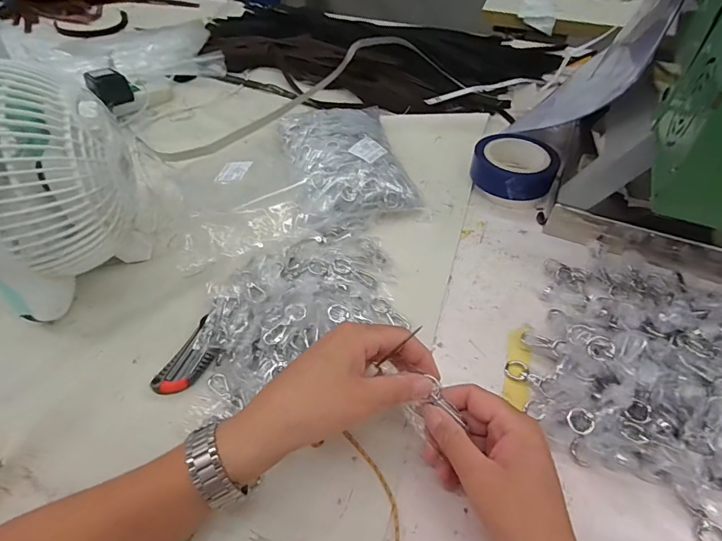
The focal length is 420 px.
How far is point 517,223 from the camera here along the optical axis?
59.0 cm

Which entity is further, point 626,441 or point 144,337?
point 144,337

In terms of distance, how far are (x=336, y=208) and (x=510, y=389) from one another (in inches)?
11.86

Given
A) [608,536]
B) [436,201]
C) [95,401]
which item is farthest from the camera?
[436,201]

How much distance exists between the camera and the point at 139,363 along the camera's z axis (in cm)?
41.8

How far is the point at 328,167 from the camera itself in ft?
1.879

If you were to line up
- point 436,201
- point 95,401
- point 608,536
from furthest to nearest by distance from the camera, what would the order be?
1. point 436,201
2. point 95,401
3. point 608,536

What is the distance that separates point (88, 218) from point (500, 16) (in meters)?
1.223

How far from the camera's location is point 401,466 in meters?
0.366

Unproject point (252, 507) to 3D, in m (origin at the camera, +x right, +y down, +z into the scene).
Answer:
(-0.088, 0.192, 0.342)

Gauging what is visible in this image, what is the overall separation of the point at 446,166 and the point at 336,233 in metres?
0.243

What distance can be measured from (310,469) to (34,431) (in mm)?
242

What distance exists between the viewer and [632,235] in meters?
0.556

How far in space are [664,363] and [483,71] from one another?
676 millimetres

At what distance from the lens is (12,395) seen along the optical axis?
1.274ft

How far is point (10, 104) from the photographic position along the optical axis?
354 millimetres

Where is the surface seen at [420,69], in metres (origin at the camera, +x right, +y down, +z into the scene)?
(0.121, -0.406, 0.854)

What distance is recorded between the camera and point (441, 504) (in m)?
0.346

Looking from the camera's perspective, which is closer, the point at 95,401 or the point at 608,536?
the point at 608,536

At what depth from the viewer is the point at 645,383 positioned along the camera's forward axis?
0.371m

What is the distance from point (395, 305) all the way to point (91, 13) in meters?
1.263

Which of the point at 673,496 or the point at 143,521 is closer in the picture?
the point at 143,521

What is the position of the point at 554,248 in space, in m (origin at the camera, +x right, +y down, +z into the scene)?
(0.254, -0.028, 0.556)
